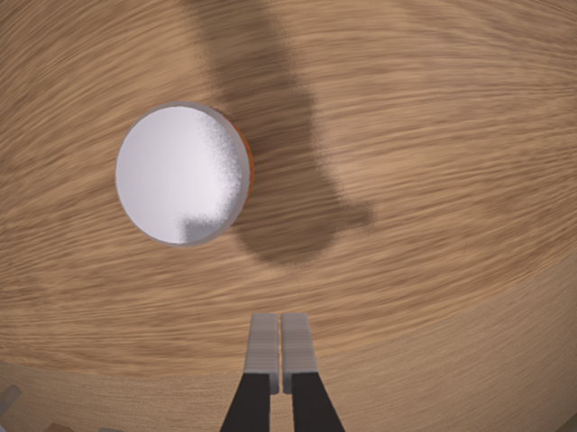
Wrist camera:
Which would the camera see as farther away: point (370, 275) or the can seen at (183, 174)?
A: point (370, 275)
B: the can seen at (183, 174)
A

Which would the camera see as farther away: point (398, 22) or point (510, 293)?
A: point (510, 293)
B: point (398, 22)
A

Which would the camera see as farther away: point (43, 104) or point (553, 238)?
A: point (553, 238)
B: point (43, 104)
A

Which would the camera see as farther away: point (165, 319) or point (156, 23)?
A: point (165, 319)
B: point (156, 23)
A

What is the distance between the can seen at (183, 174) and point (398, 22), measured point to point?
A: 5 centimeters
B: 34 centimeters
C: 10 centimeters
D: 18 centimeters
D

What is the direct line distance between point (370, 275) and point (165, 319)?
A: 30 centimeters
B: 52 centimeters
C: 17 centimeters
C

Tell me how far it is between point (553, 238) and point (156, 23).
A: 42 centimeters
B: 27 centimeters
A

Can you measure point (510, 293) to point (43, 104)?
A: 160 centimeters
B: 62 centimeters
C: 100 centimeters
A

